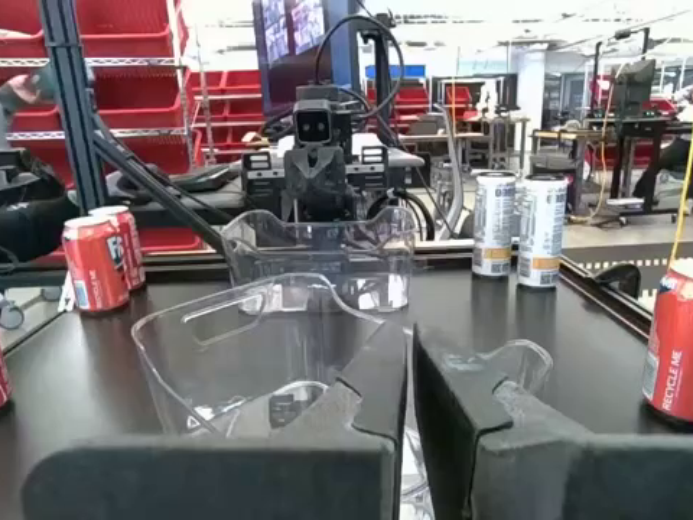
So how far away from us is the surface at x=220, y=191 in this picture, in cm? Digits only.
104.1
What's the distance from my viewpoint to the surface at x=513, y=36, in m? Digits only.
4.215
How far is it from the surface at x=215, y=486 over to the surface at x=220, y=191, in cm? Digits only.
105.5
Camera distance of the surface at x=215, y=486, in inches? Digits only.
1.4
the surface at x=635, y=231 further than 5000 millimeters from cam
nope
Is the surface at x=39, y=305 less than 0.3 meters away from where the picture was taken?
nope
